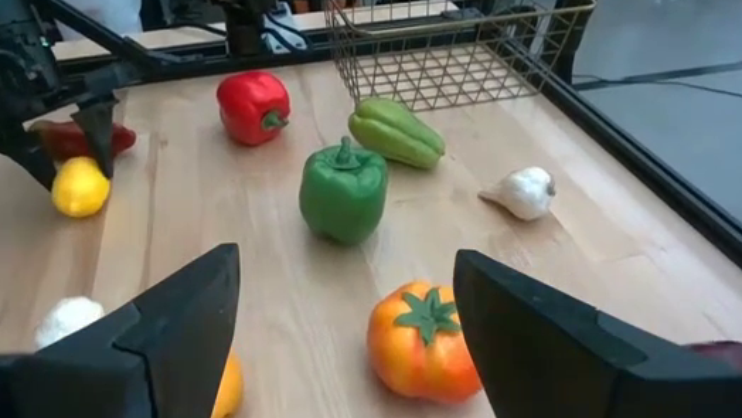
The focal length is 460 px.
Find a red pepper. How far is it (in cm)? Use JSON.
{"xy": [254, 106], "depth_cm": 49.4}
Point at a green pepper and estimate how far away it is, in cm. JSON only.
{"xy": [343, 190], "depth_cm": 36.4}
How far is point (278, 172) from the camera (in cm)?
49.5
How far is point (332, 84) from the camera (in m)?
0.635
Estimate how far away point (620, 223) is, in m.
0.423
